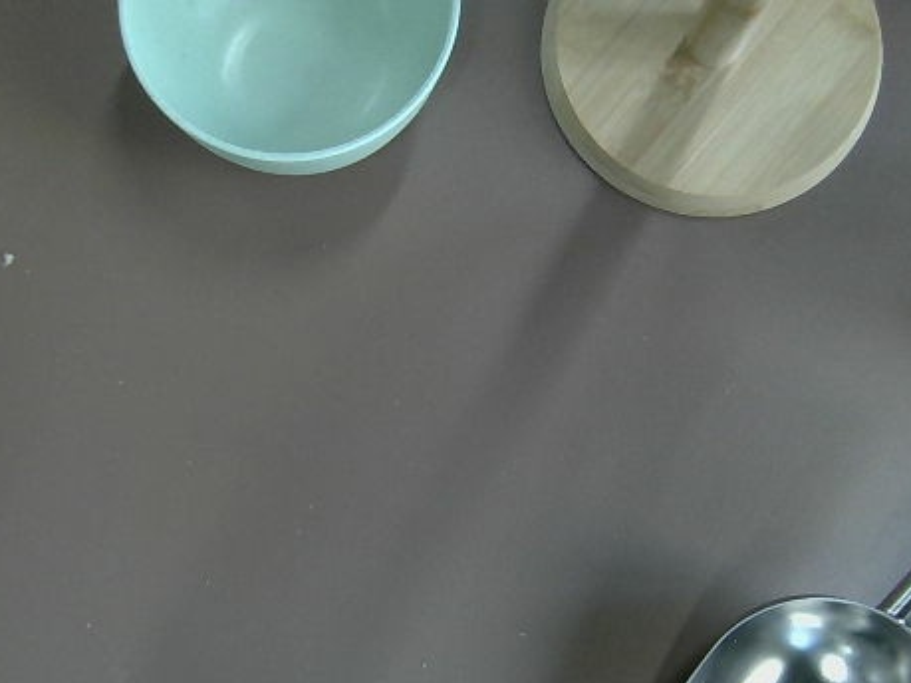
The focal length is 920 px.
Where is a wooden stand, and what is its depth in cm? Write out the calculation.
Position in the image: (717, 108)
Endpoints: (552, 108), (872, 108)
Size in the image = 872 − 552 = 320 px
Physical size ≈ 14.0 cm
Distance from the camera = focal length × physical size / size in the image = 920 × 14.0 / 320 = 40.2 cm
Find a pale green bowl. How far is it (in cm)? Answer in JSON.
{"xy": [294, 88], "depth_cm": 41.0}
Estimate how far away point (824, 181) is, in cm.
41.0
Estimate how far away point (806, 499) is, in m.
0.396
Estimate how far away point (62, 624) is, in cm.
39.2
